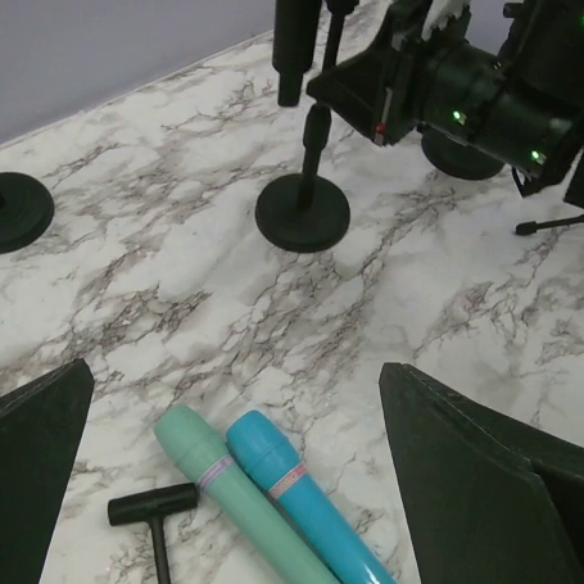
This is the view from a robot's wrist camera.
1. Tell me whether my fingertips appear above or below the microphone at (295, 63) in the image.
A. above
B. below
B. below
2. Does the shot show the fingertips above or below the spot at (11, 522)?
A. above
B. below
A. above
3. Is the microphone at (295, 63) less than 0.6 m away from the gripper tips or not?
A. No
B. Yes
B. Yes
